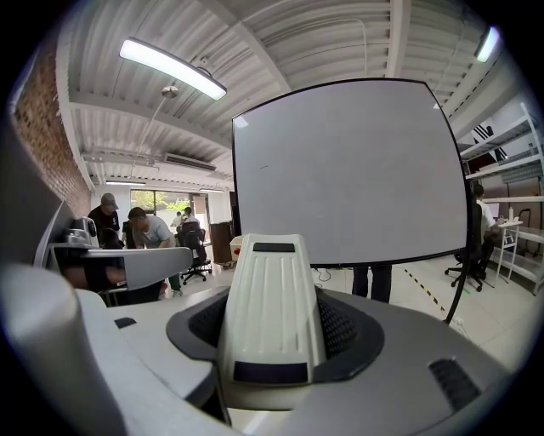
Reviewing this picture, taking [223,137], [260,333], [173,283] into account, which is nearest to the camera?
[260,333]

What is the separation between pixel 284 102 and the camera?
20.99 inches

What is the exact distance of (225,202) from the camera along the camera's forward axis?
4.53 m

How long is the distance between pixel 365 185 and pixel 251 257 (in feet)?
1.76

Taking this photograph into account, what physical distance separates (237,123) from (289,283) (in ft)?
2.85

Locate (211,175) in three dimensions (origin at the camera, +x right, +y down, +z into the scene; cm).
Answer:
(-189.8, -129.3, 362.4)

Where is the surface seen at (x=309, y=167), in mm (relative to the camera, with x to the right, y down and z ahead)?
(158, -217, 520)

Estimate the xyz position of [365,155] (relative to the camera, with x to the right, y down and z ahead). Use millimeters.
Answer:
(373, -253, 425)

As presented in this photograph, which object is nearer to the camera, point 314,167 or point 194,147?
point 314,167

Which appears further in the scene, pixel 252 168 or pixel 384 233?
pixel 252 168

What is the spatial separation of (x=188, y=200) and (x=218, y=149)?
2675 millimetres

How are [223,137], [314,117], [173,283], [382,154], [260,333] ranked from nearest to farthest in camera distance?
[260,333] < [382,154] < [314,117] < [173,283] < [223,137]

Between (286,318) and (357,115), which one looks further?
(357,115)

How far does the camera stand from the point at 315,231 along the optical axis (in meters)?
0.53

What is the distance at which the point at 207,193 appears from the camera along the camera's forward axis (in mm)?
4450

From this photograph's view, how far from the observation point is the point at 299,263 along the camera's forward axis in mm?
90

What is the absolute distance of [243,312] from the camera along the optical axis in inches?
2.52

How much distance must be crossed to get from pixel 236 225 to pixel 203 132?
7.519 feet

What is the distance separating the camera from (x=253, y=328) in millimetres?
56

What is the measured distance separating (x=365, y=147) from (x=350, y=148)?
0.07 meters

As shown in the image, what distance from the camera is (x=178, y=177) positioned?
3314 mm

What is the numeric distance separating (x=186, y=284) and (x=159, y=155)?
287.0 cm

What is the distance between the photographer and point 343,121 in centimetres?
44.0
